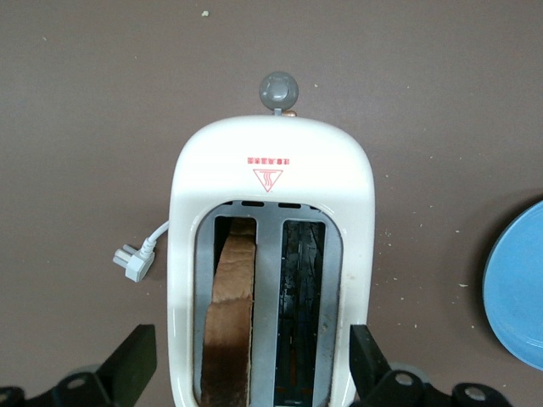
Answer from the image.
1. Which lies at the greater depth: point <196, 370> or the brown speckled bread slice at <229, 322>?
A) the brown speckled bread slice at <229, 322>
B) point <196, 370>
B)
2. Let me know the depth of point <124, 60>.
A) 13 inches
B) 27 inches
A)
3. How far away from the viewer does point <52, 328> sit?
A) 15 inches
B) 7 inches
A)
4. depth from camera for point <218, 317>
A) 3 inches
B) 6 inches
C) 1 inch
B)
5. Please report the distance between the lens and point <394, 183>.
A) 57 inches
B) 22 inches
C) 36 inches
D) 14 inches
D)
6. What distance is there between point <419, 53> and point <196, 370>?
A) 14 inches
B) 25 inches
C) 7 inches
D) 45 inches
A)
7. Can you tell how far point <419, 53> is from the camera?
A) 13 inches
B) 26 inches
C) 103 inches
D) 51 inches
A)
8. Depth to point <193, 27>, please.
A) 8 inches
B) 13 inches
B)
